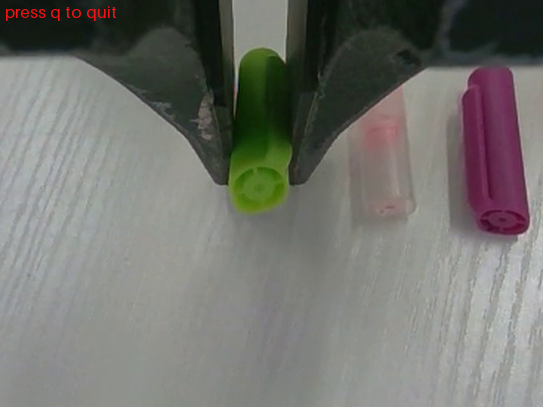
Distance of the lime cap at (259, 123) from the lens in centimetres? 12.6 cm.
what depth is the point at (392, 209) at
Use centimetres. 14.3 cm.
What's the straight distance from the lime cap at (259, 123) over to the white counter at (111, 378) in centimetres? 6.9 cm.
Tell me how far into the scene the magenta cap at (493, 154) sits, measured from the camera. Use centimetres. 13.6 cm.
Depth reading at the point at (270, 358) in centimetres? 13.2 cm.
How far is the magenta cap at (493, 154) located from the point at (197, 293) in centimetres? 7.7 cm.
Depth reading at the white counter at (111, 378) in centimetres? 13.5 cm.
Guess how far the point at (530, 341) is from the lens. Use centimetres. 12.7 cm.
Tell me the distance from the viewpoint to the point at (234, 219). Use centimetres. 14.7 cm.
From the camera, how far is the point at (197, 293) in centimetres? 14.0 cm.
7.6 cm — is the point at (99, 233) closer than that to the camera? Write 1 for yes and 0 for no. 0
